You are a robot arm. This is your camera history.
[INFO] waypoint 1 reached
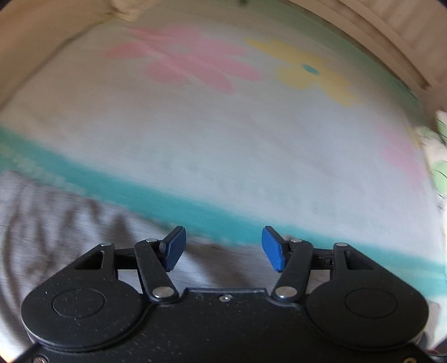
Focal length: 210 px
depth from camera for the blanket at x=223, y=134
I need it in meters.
0.233 m.
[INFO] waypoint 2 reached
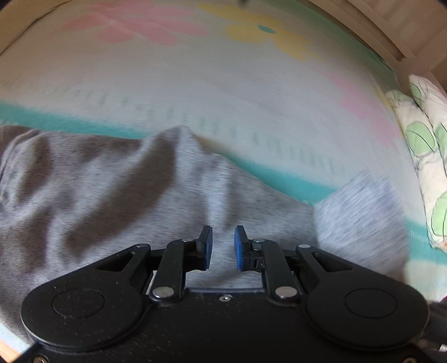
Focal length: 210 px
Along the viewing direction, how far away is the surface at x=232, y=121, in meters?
0.255 m.
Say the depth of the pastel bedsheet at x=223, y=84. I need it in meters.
0.277 m.
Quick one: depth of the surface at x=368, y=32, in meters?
0.742 m.
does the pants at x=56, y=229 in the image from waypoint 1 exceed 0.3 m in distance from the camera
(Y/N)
N.
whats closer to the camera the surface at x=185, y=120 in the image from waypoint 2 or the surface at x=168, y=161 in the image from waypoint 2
The surface at x=168, y=161 in the image from waypoint 2.
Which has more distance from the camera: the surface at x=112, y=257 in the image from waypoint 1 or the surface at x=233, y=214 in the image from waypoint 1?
The surface at x=233, y=214 in the image from waypoint 1.
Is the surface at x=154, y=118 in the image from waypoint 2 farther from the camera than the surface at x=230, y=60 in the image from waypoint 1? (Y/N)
N.
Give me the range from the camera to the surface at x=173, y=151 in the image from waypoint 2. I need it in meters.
0.196 m.
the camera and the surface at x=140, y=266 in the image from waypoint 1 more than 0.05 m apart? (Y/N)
Y.
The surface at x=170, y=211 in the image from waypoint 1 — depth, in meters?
0.179 m.
